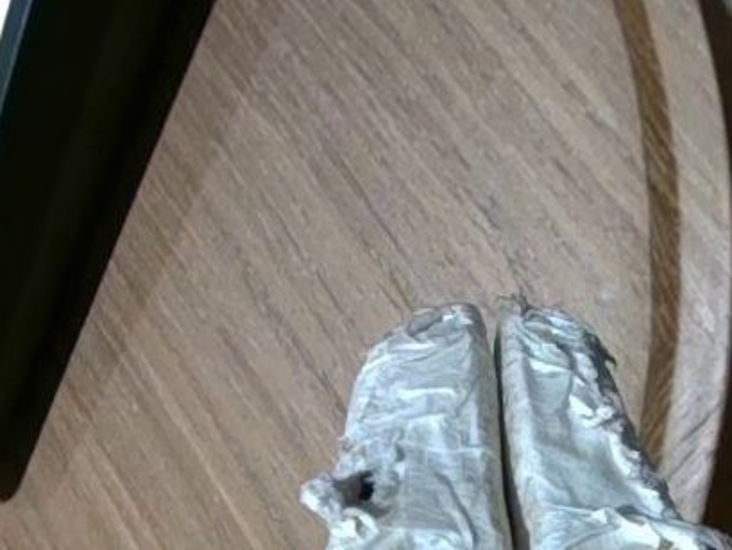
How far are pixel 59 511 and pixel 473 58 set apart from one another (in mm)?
159

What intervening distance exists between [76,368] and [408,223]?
10.2 centimetres

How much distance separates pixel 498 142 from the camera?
0.245 meters

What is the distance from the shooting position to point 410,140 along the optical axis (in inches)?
10.06

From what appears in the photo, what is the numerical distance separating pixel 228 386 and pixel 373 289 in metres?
0.046

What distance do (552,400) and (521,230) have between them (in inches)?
5.38

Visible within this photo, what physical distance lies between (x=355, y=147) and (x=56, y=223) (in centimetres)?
7.5

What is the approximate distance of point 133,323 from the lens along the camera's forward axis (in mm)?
291

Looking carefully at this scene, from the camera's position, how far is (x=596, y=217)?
0.234 m

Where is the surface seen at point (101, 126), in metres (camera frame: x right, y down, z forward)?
(-0.063, -0.034, 0.279)

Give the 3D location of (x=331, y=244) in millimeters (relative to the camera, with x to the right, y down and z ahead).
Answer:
(-8, -6, 265)

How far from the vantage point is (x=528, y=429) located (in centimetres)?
10.4

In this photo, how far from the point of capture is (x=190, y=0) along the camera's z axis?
0.285 m

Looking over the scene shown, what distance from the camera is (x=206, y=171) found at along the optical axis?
0.282 metres

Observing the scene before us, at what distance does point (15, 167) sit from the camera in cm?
26.3

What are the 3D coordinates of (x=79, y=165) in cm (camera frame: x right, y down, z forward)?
(-6.8, -2.5, 27.8)

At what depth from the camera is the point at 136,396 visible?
291 millimetres

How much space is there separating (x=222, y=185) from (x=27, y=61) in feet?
0.170
